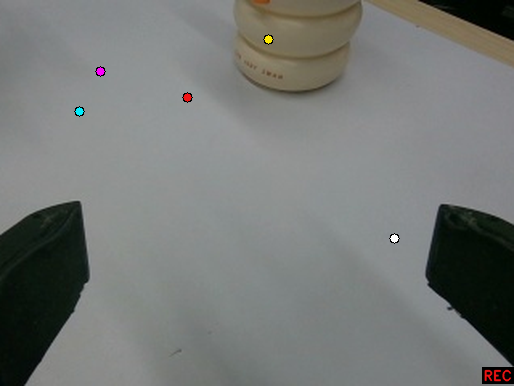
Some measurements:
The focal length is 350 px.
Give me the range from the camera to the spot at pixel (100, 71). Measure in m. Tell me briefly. Close to 0.311 m.
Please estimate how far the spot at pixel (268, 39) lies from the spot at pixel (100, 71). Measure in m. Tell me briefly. Approximately 0.161 m.
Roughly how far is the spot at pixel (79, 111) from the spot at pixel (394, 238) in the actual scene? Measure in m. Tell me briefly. 0.255 m
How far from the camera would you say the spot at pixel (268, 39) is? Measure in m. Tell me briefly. Looks like 0.263 m.
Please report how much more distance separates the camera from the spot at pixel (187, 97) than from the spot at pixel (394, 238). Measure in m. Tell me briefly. Around 0.073 m deeper.
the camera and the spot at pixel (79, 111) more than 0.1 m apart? Yes.
